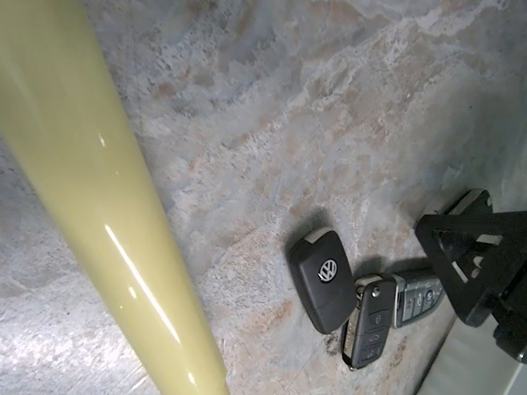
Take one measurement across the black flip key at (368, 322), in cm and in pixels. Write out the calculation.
True span ≈ 6.4 cm
Opposite edges: (358, 368), (380, 275)
Apparent span = √((380 − 358)² + (368 − 275)²) = 96 px
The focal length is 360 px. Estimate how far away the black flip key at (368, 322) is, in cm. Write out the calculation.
Depth = focal length × true span / apparent span = 360 × 6.4 / 96 = 24.0 cm
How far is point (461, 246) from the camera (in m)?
0.246
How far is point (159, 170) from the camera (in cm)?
15.0
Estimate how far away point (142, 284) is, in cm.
12.8
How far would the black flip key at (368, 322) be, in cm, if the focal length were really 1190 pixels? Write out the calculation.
Depth = focal length × true span / apparent span = 1190 × 6.4 / 96 = 79.3 cm
